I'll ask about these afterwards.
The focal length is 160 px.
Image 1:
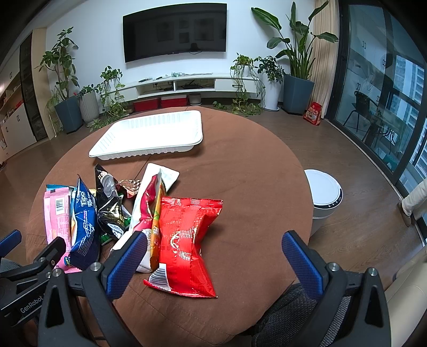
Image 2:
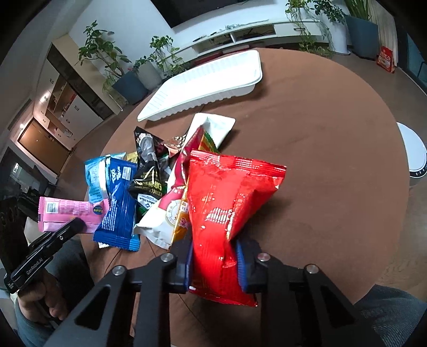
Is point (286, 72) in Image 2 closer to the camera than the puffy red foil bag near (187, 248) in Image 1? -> No.
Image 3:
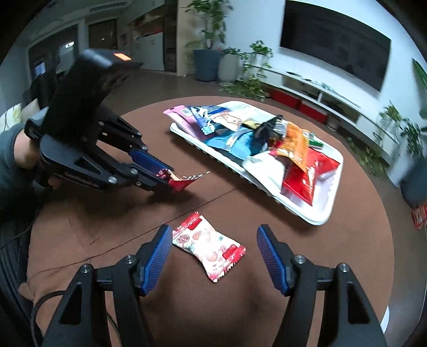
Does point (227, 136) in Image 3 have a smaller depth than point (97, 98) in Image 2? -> Yes.
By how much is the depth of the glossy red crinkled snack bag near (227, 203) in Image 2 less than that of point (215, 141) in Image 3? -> 13.9 centimeters.
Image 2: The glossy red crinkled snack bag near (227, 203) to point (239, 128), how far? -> 14.1 centimeters.
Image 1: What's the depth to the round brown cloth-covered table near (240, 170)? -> 29.1 centimeters.
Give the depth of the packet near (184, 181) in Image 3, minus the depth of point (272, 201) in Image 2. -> 2.9 centimeters.
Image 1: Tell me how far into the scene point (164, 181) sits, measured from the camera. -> 24.4 centimeters.
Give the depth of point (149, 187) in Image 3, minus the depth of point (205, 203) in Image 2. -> 4.5 centimeters.
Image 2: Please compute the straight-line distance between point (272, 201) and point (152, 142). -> 16.0 centimeters.
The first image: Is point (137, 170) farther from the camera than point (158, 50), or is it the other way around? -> Point (158, 50).
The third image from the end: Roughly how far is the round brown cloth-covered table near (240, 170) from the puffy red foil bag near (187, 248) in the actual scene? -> 18.4 centimeters.
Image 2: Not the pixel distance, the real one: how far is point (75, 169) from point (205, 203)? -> 352.1 centimeters.
